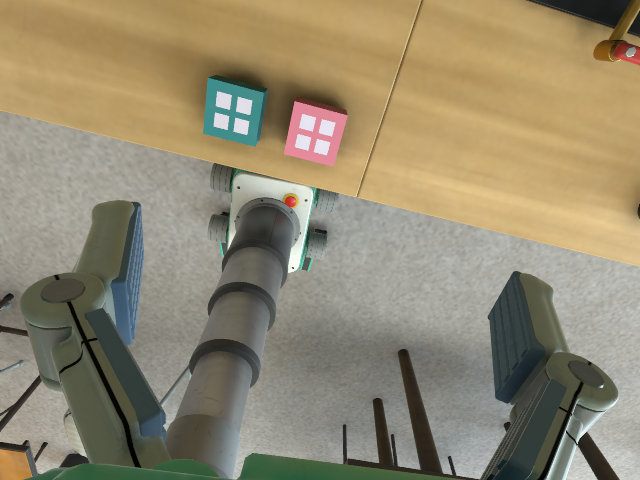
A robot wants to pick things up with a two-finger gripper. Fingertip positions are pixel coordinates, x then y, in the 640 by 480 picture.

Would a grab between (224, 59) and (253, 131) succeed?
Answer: No

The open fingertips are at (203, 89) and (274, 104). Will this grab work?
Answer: Yes

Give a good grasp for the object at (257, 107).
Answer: [[203, 100], [272, 118]]

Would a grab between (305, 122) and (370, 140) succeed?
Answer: No

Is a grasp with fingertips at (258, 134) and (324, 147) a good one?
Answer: No

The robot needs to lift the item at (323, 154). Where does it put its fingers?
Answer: [[282, 121], [348, 138]]

